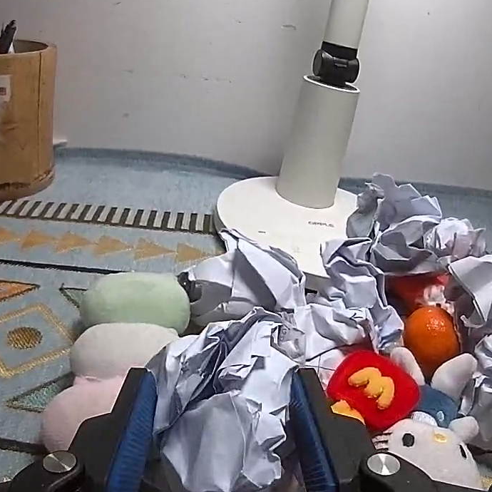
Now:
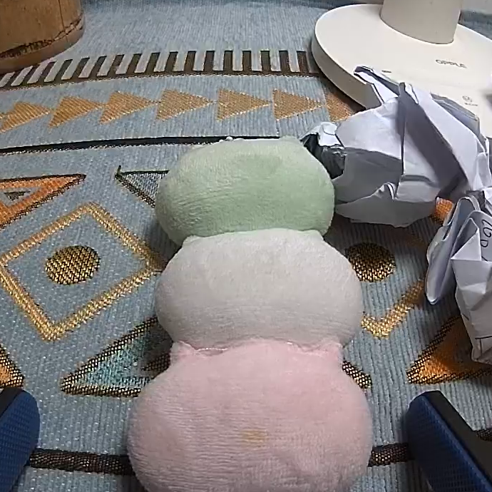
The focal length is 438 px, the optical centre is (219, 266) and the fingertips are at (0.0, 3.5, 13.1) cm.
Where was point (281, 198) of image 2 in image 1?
[149, 305]
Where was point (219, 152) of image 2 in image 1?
[120, 277]
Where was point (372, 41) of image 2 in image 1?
[260, 207]
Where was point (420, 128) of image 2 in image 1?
[244, 268]
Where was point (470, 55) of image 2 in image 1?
[341, 216]
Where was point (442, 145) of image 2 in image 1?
[258, 279]
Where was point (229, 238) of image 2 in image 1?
[115, 324]
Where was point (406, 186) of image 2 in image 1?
[233, 304]
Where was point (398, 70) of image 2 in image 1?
[272, 229]
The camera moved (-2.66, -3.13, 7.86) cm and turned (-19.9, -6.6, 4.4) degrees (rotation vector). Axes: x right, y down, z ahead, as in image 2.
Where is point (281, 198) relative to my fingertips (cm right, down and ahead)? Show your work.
Same point in image 1: (149, 305)
Lens distortion: small
With the camera's turn undone = (149, 305) rotated by (19.9, 6.6, -4.4) degrees = (197, 154)
Disparity in x = 197 - 281 = -84 px
Pixels from centre = 197 - 219 = -22 px
Depth = (focal length × move right - pixels from centre × move ahead) / disparity = (438 × (-2.66) - (-22) × 7.86) / (-84) = (-1165.08 - (-172.92)) / (-84) = -992.16 / (-84) = 11.8 cm
Right of the camera = (x - centre x) × depth / focal length = (281 - 219) × 11.8 / 438 = 1.7 cm
Down from the camera = (y - centre y) × depth / focal length = (198 - 266) × 11.8 / 438 = -1.8 cm
From the fingertips = (right, down, depth) - fingertips = (1.7, -1.8, 11.8) - (0.0, 3.5, 13.1) = (1.7, -5.3, -1.3) cm
Between the fingers? no
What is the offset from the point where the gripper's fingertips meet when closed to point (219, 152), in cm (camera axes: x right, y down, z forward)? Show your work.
Same point in image 1: (120, 277)
Lens distortion: small
With the camera's turn undone = (120, 277) rotated by (19.9, 6.6, -4.4) degrees = (164, 127)
Disparity in x = 164 - 219 = -55 px
Pixels from centre = 164 - 219 = -55 px
Depth = (focal length × move right - pixels from centre × move ahead) / disparity = (438 × (-2.66) - (-55) × 7.86) / (-55) = (-1165.08 - (-432.3)) / (-55) = -732.78 / (-55) = 13.3 cm
Right of the camera = (x - centre x) × depth / focal length = (219 - 219) × 13.3 / 438 = 0.0 cm
Down from the camera = (y - centre y) × depth / focal length = (152 - 266) × 13.3 / 438 = -3.5 cm
From the fingertips = (right, down, depth) - fingertips = (0.0, -3.5, 13.3) - (0.0, 3.5, 13.1) = (0.0, -7.0, 0.2) cm
Between the fingers? no
